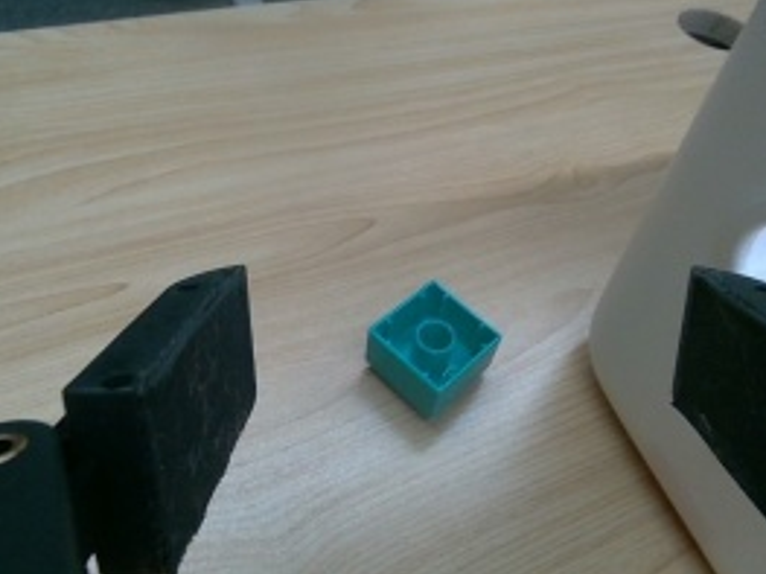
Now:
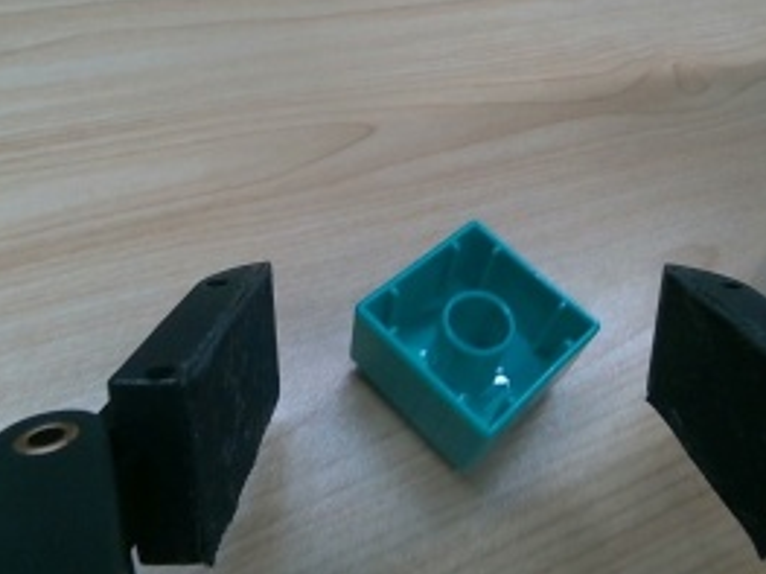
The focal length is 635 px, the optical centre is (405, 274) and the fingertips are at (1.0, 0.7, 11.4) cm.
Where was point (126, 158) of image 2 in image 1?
[224, 247]
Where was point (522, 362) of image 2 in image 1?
[462, 357]
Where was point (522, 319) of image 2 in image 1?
[460, 333]
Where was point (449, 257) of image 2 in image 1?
[419, 301]
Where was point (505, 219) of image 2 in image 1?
[456, 277]
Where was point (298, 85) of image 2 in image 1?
[325, 194]
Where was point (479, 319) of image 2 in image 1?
[435, 334]
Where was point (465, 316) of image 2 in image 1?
[428, 333]
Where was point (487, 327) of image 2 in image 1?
[440, 339]
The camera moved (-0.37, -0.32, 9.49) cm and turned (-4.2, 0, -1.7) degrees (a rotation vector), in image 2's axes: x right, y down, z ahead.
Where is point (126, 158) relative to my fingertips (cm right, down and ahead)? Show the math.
Match in image 1: (224, 247)
Lens distortion: small
With the camera's turn undone = (224, 247) rotated by (4.2, 0, 1.7) degrees = (224, 195)
Parallax in x = 224 − 126 = 98 px
Pixels from centre = 224 − 405 = -181 px
Depth = (focal length × move right − pixels from centre × move ahead) ÷ parallax = (635 × (-0.37) − (-181) × 9.49) ÷ 98 = (-234.95 − (-1717.69)) ÷ 98 = 1482.74 ÷ 98 = 15.1 cm
Right of the camera = (x − centre x) × depth ÷ focal length = (126 − 405) × 15.1 ÷ 635 = -6.6 cm
Down from the camera = (y − centre y) × depth ÷ focal length = (158 − 274) × 15.1 ÷ 635 = -2.8 cm
Offset = (right, down, depth) − fingertips = (-6.6, -2.8, 15.1) − (1.0, 0.7, 11.4) = (-7.6, -3.5, 3.7) cm
Is that point where the fingertips would close? no
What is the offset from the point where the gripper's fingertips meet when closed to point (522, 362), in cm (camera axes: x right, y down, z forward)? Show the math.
Match in image 1: (462, 357)
Lens distortion: small
With the camera's turn undone = (462, 357) rotated by (4.2, 0, 1.7) degrees = (460, 312)
Parallax in x = 460 − 522 = -62 px
Pixels from centre = 460 − 405 = 55 px
Depth = (focal length × move right − pixels from centre × move ahead) ÷ parallax = (635 × (-0.37) − 55 × 9.49) ÷ (-62) = (-234.95 − 521.95) ÷ (-62) = -756.9 ÷ (-62) = 12.2 cm
Right of the camera = (x − centre x) × depth ÷ focal length = (522 − 405) × 12.2 ÷ 635 = 2.2 cm
Down from the camera = (y − centre y) × depth ÷ focal length = (362 − 274) × 12.2 ÷ 635 = 1.7 cm
Offset = (right, down, depth) − fingertips = (2.2, 1.7, 12.2) − (1.0, 0.7, 11.4) = (1.2, 1.0, 0.8) cm
Is that point where the fingertips would close? maybe
